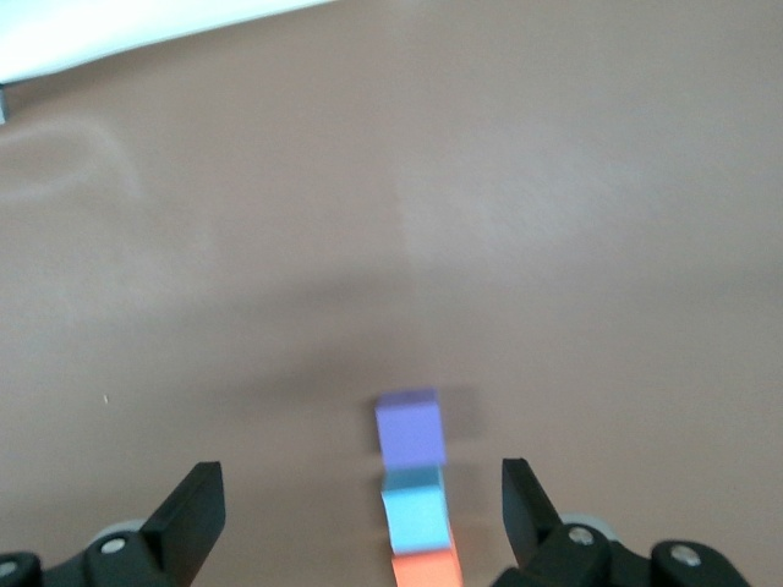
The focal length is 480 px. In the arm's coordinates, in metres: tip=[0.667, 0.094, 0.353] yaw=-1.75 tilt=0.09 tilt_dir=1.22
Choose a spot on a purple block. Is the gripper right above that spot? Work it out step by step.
Purple block: pixel (409, 427)
Going straight down, the gripper lands at: (409, 318)
Offset right in the image ~ 0.002 m
Offset up in the image ~ -0.098 m
Image right, in the arm's axes = (cos(yaw), sin(yaw)) = (cos(-1.75), sin(-1.75)) = (-0.178, -0.984)
Image up, in the arm's axes = (-sin(yaw), cos(yaw)) = (0.984, -0.178)
Move = offset right * image right + offset up * image up = 0.002 * (-0.178, -0.984) + (-0.098) * (0.984, -0.178) = (-0.097, 0.015) m
New position = tip + move = (0.667, 0.094) + (-0.097, 0.015) = (0.570, 0.109) m
Length of the move = sqrt((-0.097)**2 + 0.015**2) = 0.098 m
Lined up (within 0.02 m)? 0.098 >= 0.02, so no
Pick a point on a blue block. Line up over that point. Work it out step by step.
Blue block: pixel (416, 517)
Going straight down, the gripper lands at: (409, 318)
Offset right in the image ~ 0.007 m
Offset up in the image ~ -0.193 m
Image right, in the arm's axes = (cos(yaw), sin(yaw)) = (cos(-1.75), sin(-1.75)) = (-0.178, -0.984)
Image up, in the arm's axes = (-sin(yaw), cos(yaw)) = (0.984, -0.178)
Move = offset right * image right + offset up * image up = 0.007 * (-0.178, -0.984) + (-0.193) * (0.984, -0.178) = (-0.191, 0.027) m
New position = tip + move = (0.667, 0.094) + (-0.191, 0.027) = (0.476, 0.121) m
Length of the move = sqrt((-0.191)**2 + 0.027**2) = 0.193 m
Lined up before the move (within 0.02 m)? 0.193 >= 0.02, so no
